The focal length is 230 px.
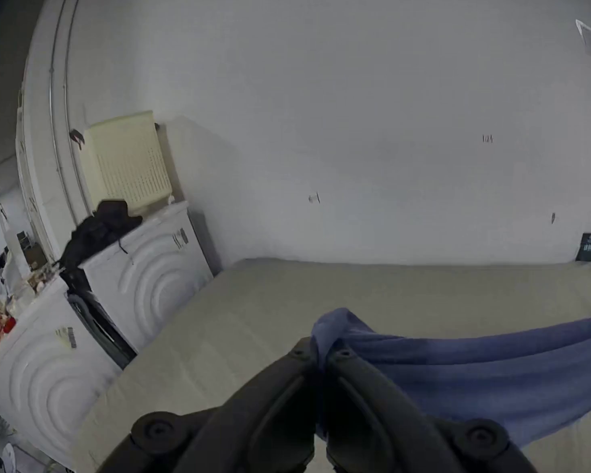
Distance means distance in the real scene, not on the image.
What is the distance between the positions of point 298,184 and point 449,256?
0.650 m

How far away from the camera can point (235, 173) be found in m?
0.957

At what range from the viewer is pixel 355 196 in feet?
2.605

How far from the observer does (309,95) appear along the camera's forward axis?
0.694 metres

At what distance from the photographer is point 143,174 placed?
898 millimetres

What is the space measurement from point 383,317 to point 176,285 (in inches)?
33.48

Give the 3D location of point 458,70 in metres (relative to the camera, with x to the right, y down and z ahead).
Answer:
(0.481, -0.531, 0.459)

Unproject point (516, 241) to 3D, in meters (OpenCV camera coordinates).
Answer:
(0.826, 0.009, 0.586)

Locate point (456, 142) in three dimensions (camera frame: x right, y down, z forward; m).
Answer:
(0.503, -0.310, 0.569)

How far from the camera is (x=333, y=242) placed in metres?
0.914

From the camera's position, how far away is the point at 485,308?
0.476 meters

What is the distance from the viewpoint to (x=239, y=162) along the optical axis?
0.923 m

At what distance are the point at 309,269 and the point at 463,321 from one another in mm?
584

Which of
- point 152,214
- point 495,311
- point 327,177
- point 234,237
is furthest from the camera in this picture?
point 234,237

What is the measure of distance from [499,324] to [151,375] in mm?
999

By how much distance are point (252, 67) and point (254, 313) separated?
2.919 ft

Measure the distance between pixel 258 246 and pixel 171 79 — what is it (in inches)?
37.89

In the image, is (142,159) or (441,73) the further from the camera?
(142,159)

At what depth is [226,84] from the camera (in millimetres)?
785

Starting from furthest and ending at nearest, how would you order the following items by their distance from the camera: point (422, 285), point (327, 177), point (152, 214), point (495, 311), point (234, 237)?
point (234, 237) → point (152, 214) → point (327, 177) → point (422, 285) → point (495, 311)

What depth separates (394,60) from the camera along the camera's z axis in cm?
53.2

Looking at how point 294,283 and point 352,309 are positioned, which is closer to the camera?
point 352,309
